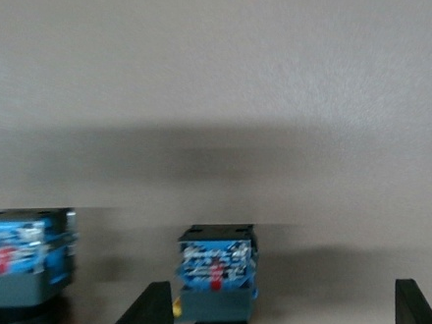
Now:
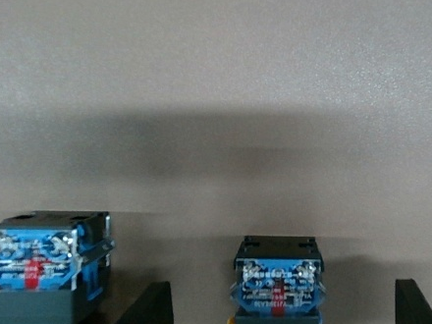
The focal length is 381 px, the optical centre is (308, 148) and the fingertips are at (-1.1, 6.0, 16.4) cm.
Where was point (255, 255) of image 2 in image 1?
[196, 238]
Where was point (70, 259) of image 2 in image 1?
[36, 247]
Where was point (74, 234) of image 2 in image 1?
[41, 225]
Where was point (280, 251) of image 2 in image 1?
[217, 235]
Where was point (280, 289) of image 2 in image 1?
[216, 266]
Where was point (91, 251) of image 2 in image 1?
[56, 240]
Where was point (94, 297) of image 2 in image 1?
[58, 280]
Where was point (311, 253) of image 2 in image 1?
[244, 236]
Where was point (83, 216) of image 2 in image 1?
[49, 211]
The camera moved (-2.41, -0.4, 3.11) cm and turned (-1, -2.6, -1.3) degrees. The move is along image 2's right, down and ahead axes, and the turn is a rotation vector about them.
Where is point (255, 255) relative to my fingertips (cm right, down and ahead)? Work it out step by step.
In image 1: (196, 238)
Lens distortion: small
Corrected for the turn = (196, 238) rotated by (1, 2.6, 1.3) degrees = (213, 228)
Disparity in x = 213 - 255 = -42 px
Pixels from centre = 213 - 308 = -95 px
Depth = (focal length · move right - pixels from centre · move ahead) / disparity = (381 · (-2.41) - (-95) · 3.11) / (-42) = (-918.21 - (-295.45)) / (-42) = -622.76 / (-42) = 14.8 cm
Right of the camera = (x - centre x) · depth / focal length = (255 - 308) · 14.8 / 381 = -2.1 cm
Down from the camera = (y - centre y) · depth / focal length = (255 - 148) · 14.8 / 381 = 4.2 cm
From the fingertips = (right, down, depth) - fingertips = (-2.1, 4.2, 14.8) - (-1.1, 6.0, 16.4) = (-1.0, -1.8, -1.6) cm
Between the fingers? no
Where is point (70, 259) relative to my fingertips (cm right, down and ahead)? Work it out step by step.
In image 1: (36, 247)
Lens distortion: small
Corrected for the turn = (36, 247) rotated by (1, 2.6, 1.3) degrees = (60, 231)
Disparity in y = 231 - 259 = -28 px
Pixels from centre = 231 - 148 = 83 px
Depth = (focal length · move down - pixels from centre · move ahead) / disparity = (381 · (-0.4) - 83 · 3.11) / (-28) = (-152.4 - 258.13) / (-28) = -410.53 / (-28) = 14.7 cm
Right of the camera ≈ -9.4 cm
Down from the camera ≈ 4.3 cm
From the fingertips = (right, down, depth) - fingertips = (-9.4, 4.3, 14.7) - (-1.1, 6.0, 16.4) = (-8.3, -1.7, -1.7) cm
Between the fingers? no
